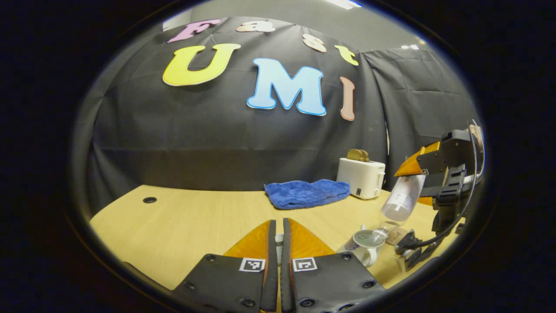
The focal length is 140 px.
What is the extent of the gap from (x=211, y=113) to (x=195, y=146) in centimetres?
16.8

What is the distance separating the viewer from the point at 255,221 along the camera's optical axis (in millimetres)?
357

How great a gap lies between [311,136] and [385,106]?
800 mm

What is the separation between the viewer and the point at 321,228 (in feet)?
1.078

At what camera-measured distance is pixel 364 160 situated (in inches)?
22.93

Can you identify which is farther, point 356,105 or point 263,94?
point 356,105

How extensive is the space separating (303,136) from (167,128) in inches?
24.82

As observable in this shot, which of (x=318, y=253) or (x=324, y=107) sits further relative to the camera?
(x=324, y=107)

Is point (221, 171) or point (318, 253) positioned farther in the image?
point (221, 171)

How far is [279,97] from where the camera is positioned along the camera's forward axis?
577 millimetres

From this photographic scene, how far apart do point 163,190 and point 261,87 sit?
0.694 metres

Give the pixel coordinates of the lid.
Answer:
(279, 238)

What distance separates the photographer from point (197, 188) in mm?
535

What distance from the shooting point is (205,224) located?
11.89 inches

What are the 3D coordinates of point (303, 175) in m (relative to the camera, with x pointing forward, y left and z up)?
(0.680, -0.130, -0.073)

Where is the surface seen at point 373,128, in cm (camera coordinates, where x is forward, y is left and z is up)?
(81.6, -70.5, 28.7)

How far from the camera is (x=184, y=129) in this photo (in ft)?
1.526

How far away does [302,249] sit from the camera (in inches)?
3.13
